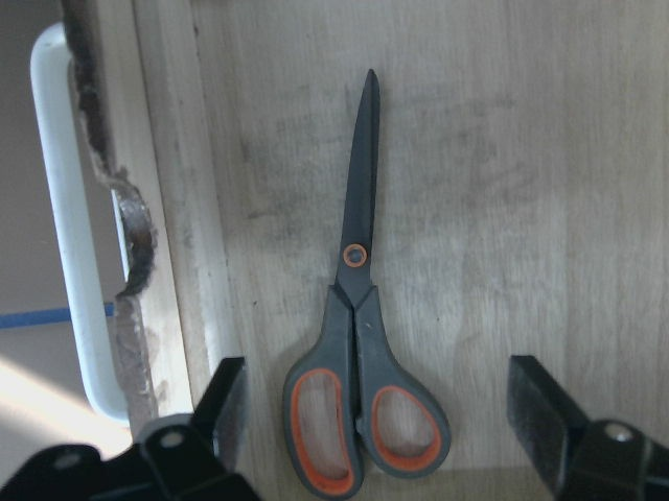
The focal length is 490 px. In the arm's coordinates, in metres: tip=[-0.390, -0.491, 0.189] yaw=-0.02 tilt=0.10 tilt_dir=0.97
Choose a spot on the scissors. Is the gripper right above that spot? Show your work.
Scissors: pixel (356, 344)
Spot straight below the gripper: (364, 318)
Offset right in the image ≈ -0.004 m
Offset up in the image ≈ -0.012 m
Image right, in the arm's axes = (cos(yaw), sin(yaw)) = (cos(-0.02), sin(-0.02)) = (1.000, -0.020)
Image up, in the arm's axes = (-sin(yaw), cos(yaw)) = (0.020, 1.000)
Move = offset right × image right + offset up × image up = -0.004 × (1.000, -0.020) + (-0.012) × (0.020, 1.000) = (-0.004, -0.012) m
New position = tip + move = (-0.390, -0.491) + (-0.004, -0.012) = (-0.394, -0.503) m
Distance to move = √((-0.004)² + (-0.012)²) = 0.013 m
Lined up (within 0.02 m)? 0.013 < 0.02, so yes
